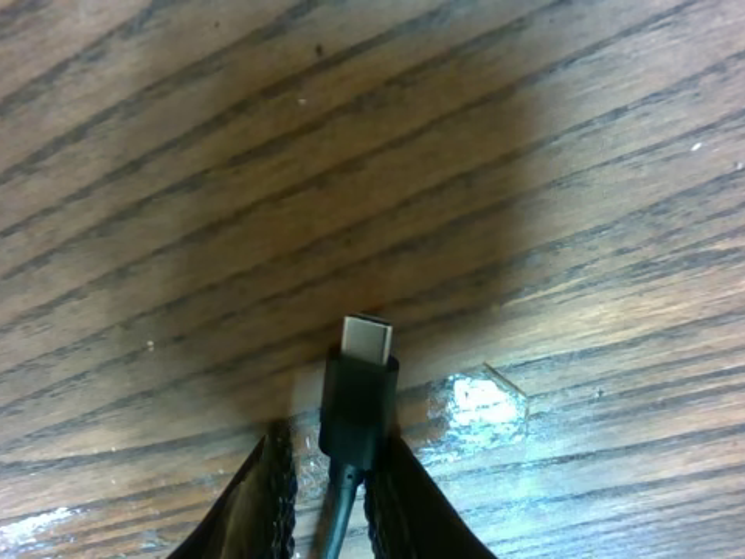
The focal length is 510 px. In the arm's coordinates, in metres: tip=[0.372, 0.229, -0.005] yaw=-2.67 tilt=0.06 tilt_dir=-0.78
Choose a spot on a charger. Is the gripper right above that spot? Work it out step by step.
Charger: at (360, 373)
Where the gripper would land: (345, 462)
Gap right in the picture: about 0.003 m
Gap up in the picture: about 0.022 m
Picture right, in the arm's axes = (cos(yaw), sin(yaw)) = (cos(-2.67), sin(-2.67)) = (-0.891, -0.454)
Picture up, in the arm's axes = (-sin(yaw), cos(yaw)) = (0.454, -0.891)
Move = gap right * picture right + gap up * picture up = 0.003 * (-0.891, -0.454) + 0.022 * (0.454, -0.891) = (0.007, -0.021) m
Goal = tip + move = (0.372, 0.229) + (0.007, -0.021) = (0.379, 0.208) m
Length of the move = sqrt(0.007^2 + (-0.021)^2) = 0.022 m
Lined up (within 0.02 m)? 0.022 >= 0.02, so no
